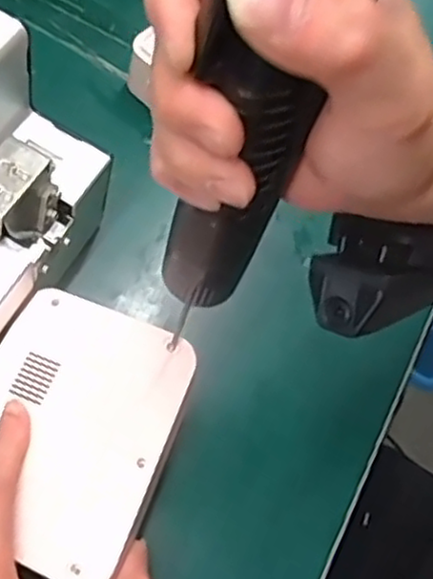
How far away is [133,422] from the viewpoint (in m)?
0.346

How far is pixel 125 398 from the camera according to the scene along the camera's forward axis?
35.1 centimetres

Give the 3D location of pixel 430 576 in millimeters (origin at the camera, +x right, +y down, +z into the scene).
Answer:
(131, 179, 488)

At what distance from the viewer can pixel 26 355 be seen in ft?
1.167

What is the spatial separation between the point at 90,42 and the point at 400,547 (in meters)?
0.413

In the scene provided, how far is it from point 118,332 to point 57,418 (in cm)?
5.3

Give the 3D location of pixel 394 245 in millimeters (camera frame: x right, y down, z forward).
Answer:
(65, -18, 274)

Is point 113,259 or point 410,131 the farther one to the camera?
point 113,259

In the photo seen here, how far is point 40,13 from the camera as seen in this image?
0.509 meters

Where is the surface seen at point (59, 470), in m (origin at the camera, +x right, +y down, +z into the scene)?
(-0.075, 0.085, 0.334)

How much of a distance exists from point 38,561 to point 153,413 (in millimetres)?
83

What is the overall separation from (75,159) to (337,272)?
163 mm

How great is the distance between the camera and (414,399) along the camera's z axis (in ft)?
4.116

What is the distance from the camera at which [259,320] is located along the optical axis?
43.2cm

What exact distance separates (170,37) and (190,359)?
19.7cm

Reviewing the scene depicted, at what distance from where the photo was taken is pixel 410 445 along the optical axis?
1.217 m

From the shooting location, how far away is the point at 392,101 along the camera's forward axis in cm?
17.8

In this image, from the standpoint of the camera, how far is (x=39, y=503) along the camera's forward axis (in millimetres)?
325

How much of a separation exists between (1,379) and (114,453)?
0.069 m
